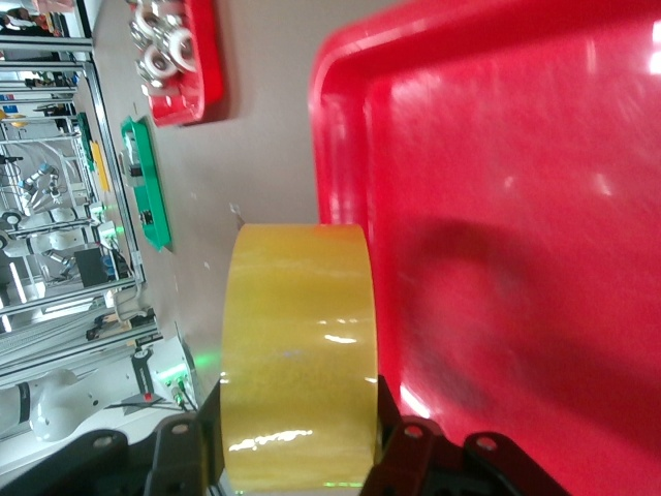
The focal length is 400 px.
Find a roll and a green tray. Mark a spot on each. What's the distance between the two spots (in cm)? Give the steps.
Roll: at (300, 328), depth: about 12.8 cm
Green tray: at (155, 217), depth: about 97.0 cm
Offset in the image plane: about 43.5 cm
Depth offset = 97.0 - 12.8 = 84.2 cm
Distance = sqrt(offset in the image plane^2 + depth offset^2) = sqrt(43.5^2 + 84.2^2) = 94.8 cm
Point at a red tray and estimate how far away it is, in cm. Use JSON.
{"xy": [488, 131], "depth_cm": 18.4}
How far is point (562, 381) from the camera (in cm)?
18.0
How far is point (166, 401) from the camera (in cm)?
118.7
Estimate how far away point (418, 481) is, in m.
0.088
